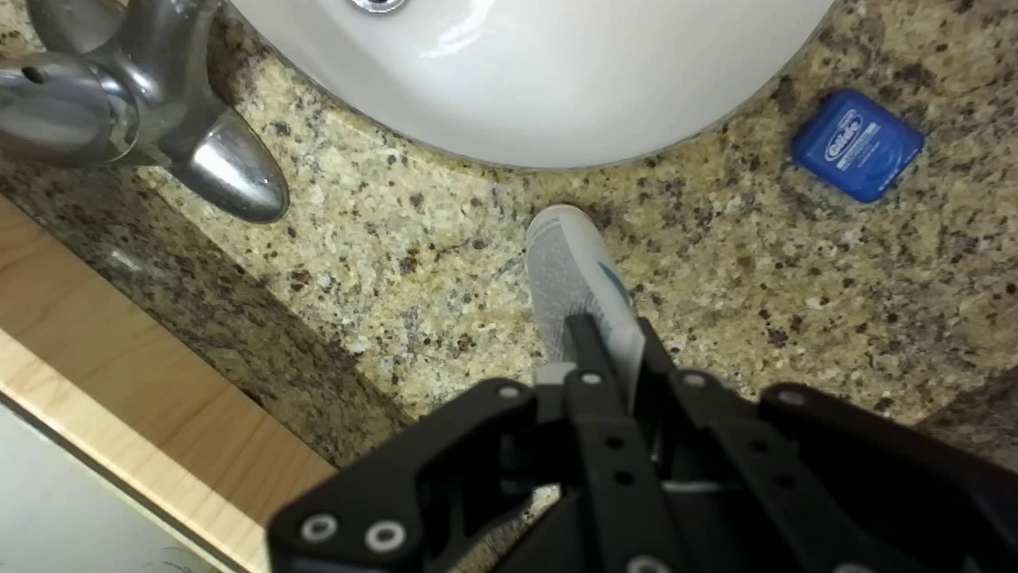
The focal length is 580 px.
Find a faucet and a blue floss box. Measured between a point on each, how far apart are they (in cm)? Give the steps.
Faucet: at (107, 98), depth: about 24.8 cm
Blue floss box: at (856, 146), depth: about 28.4 cm
Gap across the image: about 34.0 cm
Depth gap = 28.4 - 24.8 = 3.6 cm
Distance = sqrt(gap across the image^2 + depth gap^2) = sqrt(34.0^2 + 3.6^2) = 34.2 cm
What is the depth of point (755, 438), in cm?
9.9
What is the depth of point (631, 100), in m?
0.303
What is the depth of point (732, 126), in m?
0.303
